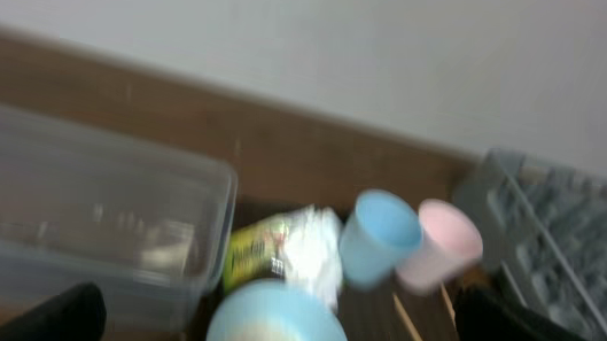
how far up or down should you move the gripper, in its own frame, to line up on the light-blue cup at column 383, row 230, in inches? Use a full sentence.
The up/down offset of the light-blue cup at column 383, row 230 from the tool axis, in the gripper's own frame, is 6.6 in down.
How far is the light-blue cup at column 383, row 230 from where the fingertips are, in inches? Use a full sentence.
Right now, the light-blue cup at column 383, row 230 is 13.3 in from the gripper tips.
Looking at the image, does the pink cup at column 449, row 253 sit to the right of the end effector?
Yes.
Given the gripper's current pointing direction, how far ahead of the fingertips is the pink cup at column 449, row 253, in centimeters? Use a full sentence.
Moving straight along its axis, the tool tip reaches the level of the pink cup at column 449, row 253 after 23.1 cm.
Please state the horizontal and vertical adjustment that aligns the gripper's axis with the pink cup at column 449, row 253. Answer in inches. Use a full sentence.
The alignment correction needed for the pink cup at column 449, row 253 in the tool frame is 6.6 in right and 6.6 in down.
